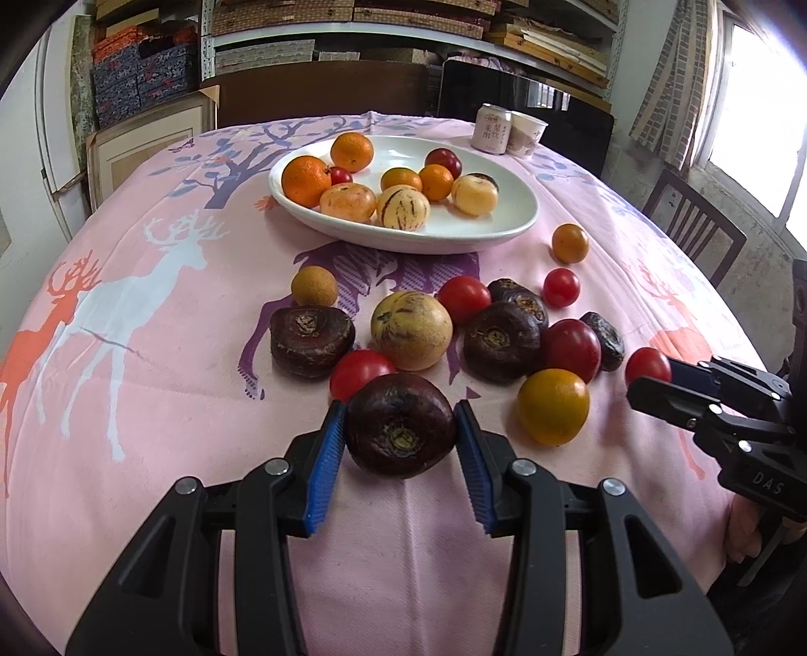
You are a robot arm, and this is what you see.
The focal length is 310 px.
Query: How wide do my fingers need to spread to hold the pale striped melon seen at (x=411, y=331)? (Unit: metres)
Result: Just about 0.039 metres.
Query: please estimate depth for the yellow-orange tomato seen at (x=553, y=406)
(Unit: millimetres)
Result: Roughly 122 millimetres.
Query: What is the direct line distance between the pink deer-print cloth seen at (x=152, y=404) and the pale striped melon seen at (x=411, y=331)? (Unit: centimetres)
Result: Around 14.2 centimetres.
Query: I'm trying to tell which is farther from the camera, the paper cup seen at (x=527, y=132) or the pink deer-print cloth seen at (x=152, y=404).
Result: The paper cup.
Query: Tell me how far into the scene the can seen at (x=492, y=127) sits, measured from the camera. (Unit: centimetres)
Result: 43.6 centimetres from the camera.
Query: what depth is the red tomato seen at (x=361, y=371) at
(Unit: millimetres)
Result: The depth is 131 millimetres.
